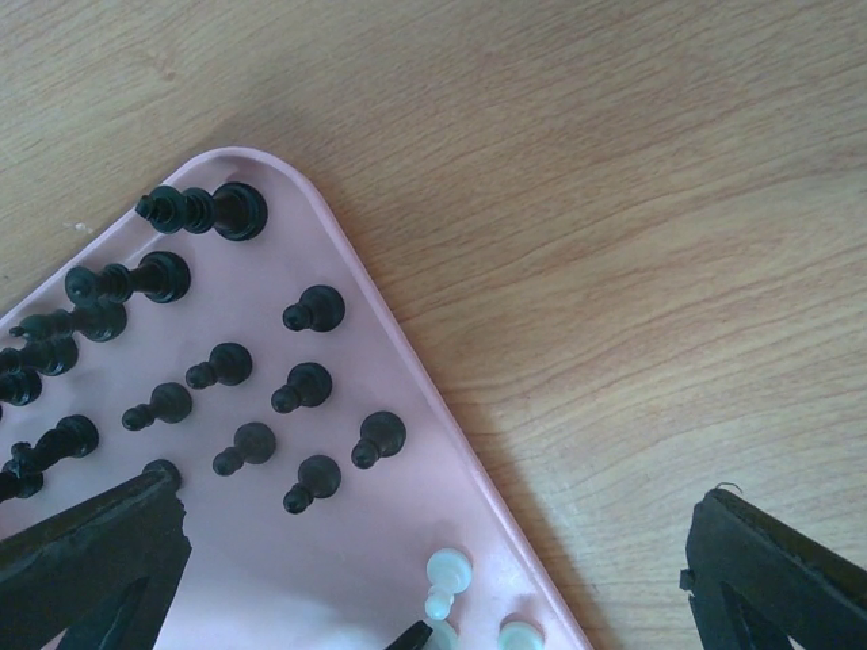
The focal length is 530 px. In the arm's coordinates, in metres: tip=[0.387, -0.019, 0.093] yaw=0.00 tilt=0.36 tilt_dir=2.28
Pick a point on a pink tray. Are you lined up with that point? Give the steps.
Pink tray: at (329, 578)
Going straight down, the gripper lands at: (501, 385)
Error right in the image ≈ -0.063 m
Error up in the image ≈ -0.081 m
Image right, in the arm's axes = (cos(yaw), sin(yaw)) = (cos(0.00), sin(0.00)) = (1.000, 0.000)
Image up, in the arm's axes = (-sin(yaw), cos(yaw)) = (0.000, 1.000)
Move = error right * image right + error up * image up = -0.063 * (1.000, 0.000) + (-0.081) * (0.000, 1.000) = (-0.063, -0.081) m
Goal = tip + move = (0.387, -0.019) + (-0.063, -0.081) = (0.324, -0.100) m
Length of the move = sqrt((-0.063)^2 + (-0.081)^2) = 0.103 m
Lined up (within 0.02 m)? 0.103 >= 0.02, so no
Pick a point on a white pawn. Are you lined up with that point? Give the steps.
White pawn: at (450, 569)
Going straight down, the gripper lands at: (501, 385)
Error right in the image ≈ -0.015 m
Error up in the image ≈ -0.064 m
Image right, in the arm's axes = (cos(yaw), sin(yaw)) = (cos(0.00), sin(0.00)) = (1.000, 0.000)
Image up, in the arm's axes = (-sin(yaw), cos(yaw)) = (0.000, 1.000)
Move = error right * image right + error up * image up = -0.015 * (1.000, 0.000) + (-0.064) * (0.000, 1.000) = (-0.015, -0.064) m
Goal = tip + move = (0.387, -0.019) + (-0.015, -0.064) = (0.372, -0.083) m
Length of the move = sqrt((-0.015)^2 + (-0.064)^2) = 0.066 m
Lined up (within 0.02 m)? 0.066 >= 0.02, so no
